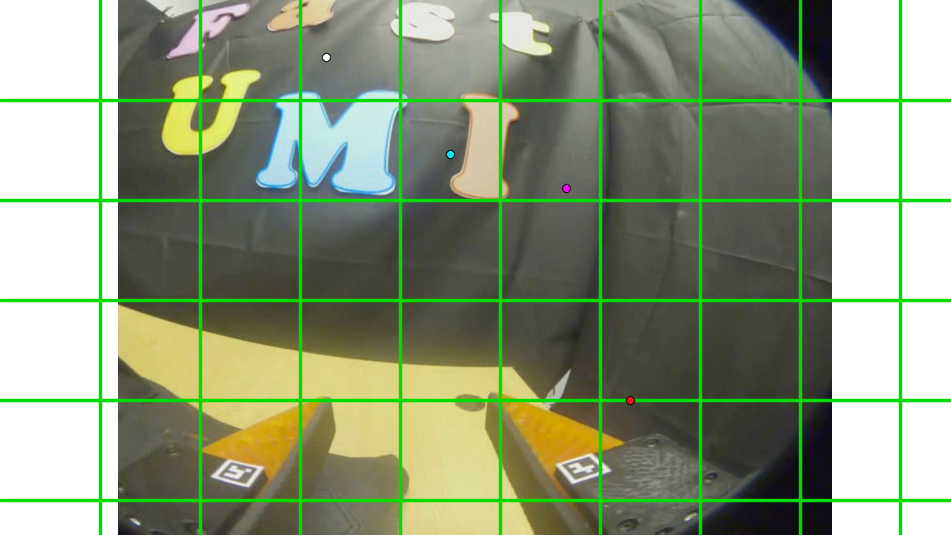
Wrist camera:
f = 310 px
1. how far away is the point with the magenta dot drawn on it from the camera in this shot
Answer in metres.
roughly 0.801 meters
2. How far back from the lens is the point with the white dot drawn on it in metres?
roughly 0.654 meters
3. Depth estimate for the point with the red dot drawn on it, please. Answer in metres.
roughly 0.606 meters
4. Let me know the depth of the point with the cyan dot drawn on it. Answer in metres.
roughly 0.742 meters
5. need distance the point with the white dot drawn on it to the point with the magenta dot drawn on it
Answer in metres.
roughly 0.806 meters
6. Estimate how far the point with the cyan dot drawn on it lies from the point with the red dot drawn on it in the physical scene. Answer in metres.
roughly 0.793 meters
